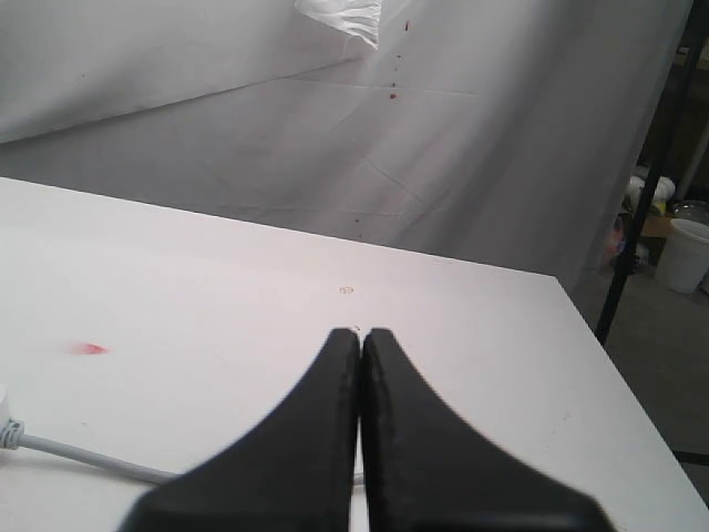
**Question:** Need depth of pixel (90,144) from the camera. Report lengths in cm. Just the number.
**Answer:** 96.7

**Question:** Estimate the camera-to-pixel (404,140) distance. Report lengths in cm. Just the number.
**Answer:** 101.5

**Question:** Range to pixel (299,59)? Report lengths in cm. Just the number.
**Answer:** 93.8

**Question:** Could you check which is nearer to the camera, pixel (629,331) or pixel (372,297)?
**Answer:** pixel (372,297)

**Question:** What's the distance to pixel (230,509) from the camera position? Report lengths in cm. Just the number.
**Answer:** 5.2

